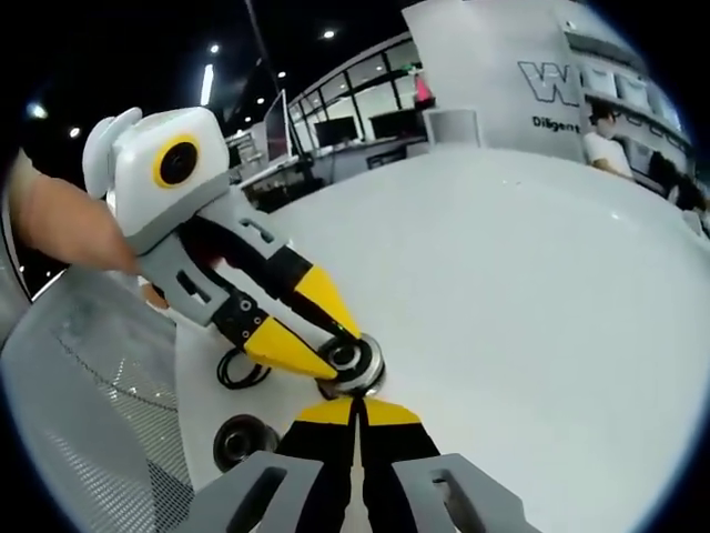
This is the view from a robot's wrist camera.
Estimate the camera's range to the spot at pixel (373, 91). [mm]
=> About 2791 millimeters
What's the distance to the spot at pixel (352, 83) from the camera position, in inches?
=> About 112.6 inches
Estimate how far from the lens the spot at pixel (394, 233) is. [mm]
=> About 285 millimeters
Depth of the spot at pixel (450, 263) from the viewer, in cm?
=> About 20.7 centimeters
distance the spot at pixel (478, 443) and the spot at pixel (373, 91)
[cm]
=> About 408.9 centimeters
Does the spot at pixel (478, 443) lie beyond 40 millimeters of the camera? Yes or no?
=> Yes
